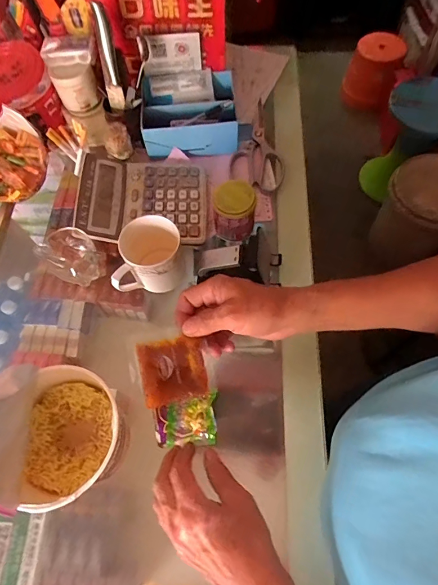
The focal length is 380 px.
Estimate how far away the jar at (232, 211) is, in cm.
57.0
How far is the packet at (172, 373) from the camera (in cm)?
40.4
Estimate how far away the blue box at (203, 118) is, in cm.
65.0
